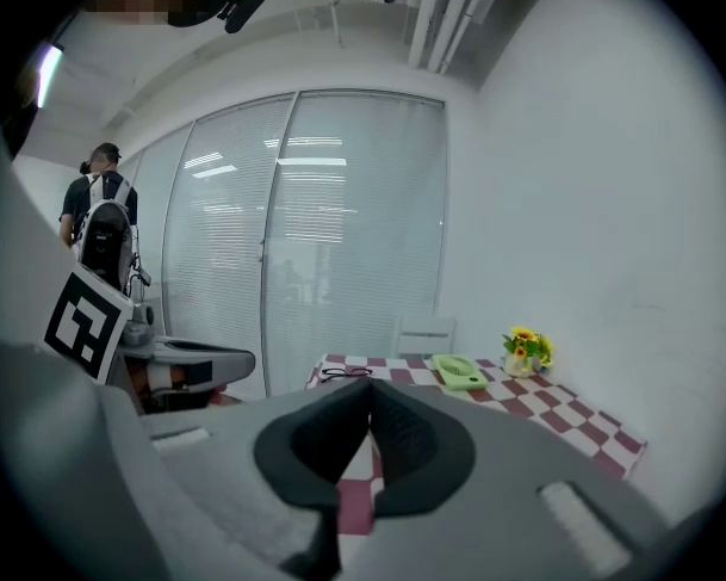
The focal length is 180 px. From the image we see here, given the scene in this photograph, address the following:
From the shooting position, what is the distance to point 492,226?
81.5 cm

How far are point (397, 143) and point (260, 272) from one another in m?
1.156

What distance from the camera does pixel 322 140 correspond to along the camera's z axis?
36.74 inches

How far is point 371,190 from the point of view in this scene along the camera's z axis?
960 mm

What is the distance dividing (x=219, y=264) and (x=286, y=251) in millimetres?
515

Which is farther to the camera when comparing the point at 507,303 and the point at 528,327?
the point at 507,303

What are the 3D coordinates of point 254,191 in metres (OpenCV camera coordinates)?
(-0.695, -0.628, 0.976)

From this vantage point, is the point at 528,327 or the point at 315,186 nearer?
the point at 528,327

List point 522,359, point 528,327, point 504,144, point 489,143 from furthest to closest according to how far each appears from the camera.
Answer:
point 489,143 > point 504,144 > point 528,327 > point 522,359

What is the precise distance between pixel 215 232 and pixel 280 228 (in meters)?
0.519

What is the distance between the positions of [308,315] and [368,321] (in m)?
0.365

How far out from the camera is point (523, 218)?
59.7 centimetres

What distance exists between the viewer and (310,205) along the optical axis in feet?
3.228

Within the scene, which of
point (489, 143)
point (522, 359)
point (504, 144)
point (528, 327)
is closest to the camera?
point (522, 359)

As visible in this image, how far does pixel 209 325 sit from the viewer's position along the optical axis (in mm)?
1097

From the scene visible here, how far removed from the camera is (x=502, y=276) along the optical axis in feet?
2.409

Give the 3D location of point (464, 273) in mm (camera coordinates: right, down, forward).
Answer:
(598, -100, 973)

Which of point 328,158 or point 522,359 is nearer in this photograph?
point 522,359

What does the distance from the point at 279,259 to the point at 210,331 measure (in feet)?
2.620

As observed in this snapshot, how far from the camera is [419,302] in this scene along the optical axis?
40.23 inches

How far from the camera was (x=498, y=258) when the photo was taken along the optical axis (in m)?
0.767

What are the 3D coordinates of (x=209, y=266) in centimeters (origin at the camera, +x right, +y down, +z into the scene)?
(-107.1, -16.6, 104.5)

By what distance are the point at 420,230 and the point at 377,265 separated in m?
0.319
